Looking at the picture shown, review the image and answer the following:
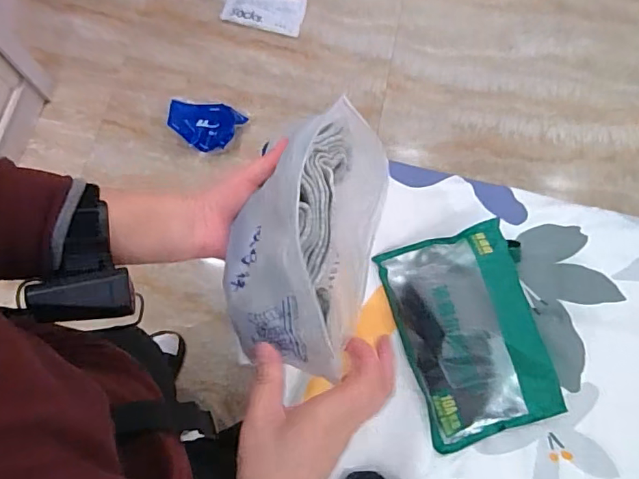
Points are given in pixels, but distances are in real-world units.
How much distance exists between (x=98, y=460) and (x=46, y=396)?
0.050m

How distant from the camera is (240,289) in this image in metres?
0.369

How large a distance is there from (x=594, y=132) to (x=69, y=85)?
1622mm

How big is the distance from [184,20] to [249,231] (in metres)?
1.434

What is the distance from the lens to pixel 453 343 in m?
0.652

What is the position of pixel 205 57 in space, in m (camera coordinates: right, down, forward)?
(-0.364, -0.582, 1.562)

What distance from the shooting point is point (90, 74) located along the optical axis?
153.4 cm

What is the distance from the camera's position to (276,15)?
1560mm

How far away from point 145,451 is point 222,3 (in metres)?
1.556

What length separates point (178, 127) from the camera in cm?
146.1

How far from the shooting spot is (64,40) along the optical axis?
1.559m

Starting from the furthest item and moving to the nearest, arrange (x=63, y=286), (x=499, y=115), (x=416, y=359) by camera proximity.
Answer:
(x=499, y=115), (x=416, y=359), (x=63, y=286)

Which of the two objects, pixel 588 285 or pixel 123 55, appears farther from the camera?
pixel 123 55

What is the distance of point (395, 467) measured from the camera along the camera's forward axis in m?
0.658

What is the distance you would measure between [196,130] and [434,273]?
100.7 centimetres

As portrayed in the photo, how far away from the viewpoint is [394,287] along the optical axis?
698mm

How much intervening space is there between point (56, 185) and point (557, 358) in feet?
2.219

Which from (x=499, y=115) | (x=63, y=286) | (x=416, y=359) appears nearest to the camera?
(x=63, y=286)

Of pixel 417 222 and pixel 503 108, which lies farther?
pixel 503 108

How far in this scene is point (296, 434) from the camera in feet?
0.950

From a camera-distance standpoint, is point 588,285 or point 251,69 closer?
point 588,285

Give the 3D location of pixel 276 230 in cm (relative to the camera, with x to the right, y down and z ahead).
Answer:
(-3.2, -0.6, 36.3)

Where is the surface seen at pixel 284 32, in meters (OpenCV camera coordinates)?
(-0.111, -0.654, 1.546)
